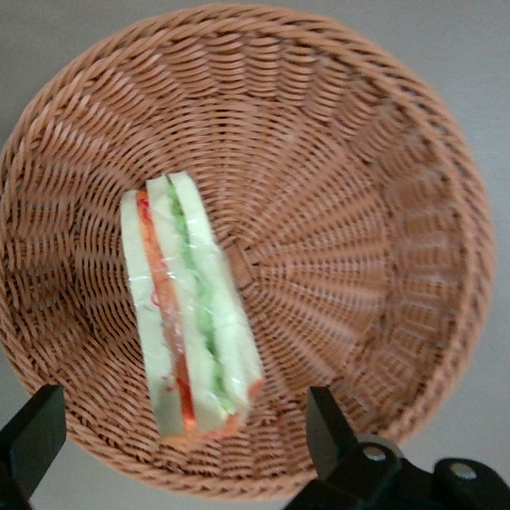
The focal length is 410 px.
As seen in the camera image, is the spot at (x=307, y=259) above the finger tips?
Yes.

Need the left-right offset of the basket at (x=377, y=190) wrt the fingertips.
The left/right gap between the gripper fingers and the basket measures 11.2cm right.

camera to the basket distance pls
The basket has a depth from the camera of 25.9cm.

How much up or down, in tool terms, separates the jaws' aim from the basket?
In the wrist camera image, the vertical offset of the basket from the gripper's pointing line is 7.9cm up.

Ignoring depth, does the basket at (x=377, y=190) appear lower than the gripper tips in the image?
No.

